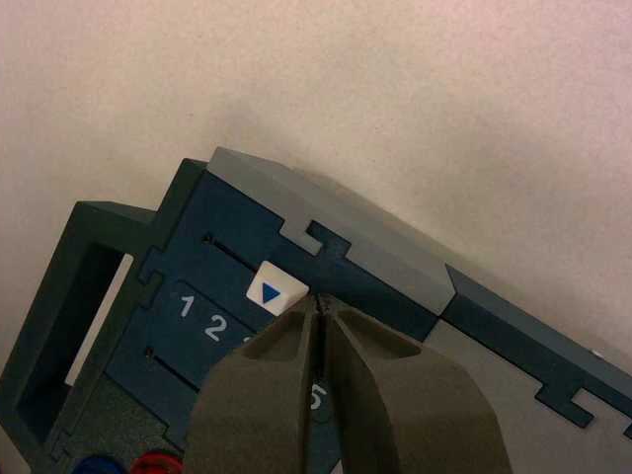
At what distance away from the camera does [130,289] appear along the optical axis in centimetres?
16.9

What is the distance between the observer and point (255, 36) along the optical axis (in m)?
0.237

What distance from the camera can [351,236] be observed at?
5.75 inches

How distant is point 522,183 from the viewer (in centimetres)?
21.1

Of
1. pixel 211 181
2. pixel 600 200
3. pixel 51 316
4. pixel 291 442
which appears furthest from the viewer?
pixel 600 200

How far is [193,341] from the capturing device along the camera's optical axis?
0.163 m

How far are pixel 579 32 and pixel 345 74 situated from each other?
0.111 metres

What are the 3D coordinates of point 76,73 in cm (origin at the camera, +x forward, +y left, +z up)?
(26.8, 15.9, 10.9)

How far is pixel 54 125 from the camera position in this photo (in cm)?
27.6

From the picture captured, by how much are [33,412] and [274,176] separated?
0.163 meters

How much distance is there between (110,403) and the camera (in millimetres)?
175

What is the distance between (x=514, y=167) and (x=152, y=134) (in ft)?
0.682

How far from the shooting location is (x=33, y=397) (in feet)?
0.642

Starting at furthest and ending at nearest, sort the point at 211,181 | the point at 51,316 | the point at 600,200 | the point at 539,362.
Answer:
the point at 600,200
the point at 51,316
the point at 211,181
the point at 539,362

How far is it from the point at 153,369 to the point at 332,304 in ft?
0.293

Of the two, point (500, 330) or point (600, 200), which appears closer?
point (500, 330)

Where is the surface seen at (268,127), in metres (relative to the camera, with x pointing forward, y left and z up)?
(0.240, 0.028, 0.063)

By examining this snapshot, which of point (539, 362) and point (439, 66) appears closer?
point (539, 362)

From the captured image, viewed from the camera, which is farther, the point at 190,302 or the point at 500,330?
the point at 190,302

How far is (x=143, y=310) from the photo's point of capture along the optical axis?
0.168 m

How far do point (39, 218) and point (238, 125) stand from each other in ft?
0.540

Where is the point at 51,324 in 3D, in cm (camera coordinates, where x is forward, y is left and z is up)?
(18.0, 11.7, -3.9)

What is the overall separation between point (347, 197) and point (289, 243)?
8.9cm
